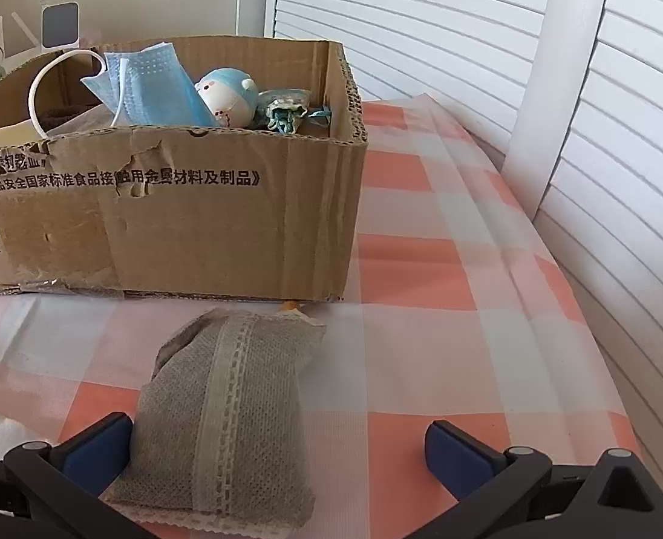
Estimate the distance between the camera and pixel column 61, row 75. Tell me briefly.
Close to 0.327 m.

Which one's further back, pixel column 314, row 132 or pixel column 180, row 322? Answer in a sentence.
Pixel column 314, row 132 lies farther out.

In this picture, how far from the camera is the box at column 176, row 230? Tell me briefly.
Around 0.165 m.

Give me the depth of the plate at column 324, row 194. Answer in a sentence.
I don't see any plate in this image.

